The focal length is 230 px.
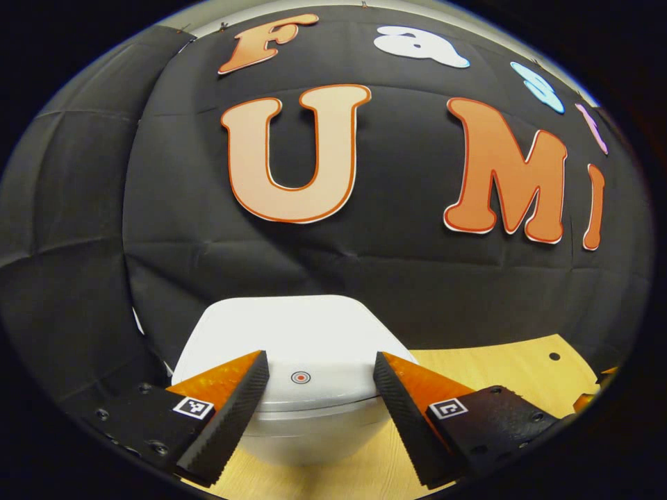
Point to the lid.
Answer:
(300,341)

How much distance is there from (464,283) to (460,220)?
17.9 cm

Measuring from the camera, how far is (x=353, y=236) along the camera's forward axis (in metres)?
0.454

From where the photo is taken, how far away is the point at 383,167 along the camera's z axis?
1.243 ft

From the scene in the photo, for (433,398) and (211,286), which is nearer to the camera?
(433,398)

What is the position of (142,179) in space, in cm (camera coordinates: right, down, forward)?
(-52.7, -22.9, 41.8)

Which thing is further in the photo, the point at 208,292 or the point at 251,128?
the point at 208,292

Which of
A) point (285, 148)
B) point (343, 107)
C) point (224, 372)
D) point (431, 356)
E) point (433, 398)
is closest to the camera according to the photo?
point (433, 398)

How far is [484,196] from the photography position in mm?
343

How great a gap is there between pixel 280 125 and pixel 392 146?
0.233m

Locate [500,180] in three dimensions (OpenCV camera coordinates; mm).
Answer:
(321, -149, 315)

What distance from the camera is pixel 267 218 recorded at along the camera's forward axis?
0.451m

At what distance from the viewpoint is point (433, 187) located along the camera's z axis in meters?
0.368

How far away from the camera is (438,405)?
6.7cm

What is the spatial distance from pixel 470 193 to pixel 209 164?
23.18 inches

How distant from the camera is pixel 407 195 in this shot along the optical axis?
0.390 meters

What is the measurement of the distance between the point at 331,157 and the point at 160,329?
2.377 feet

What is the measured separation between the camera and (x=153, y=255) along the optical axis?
0.466 meters
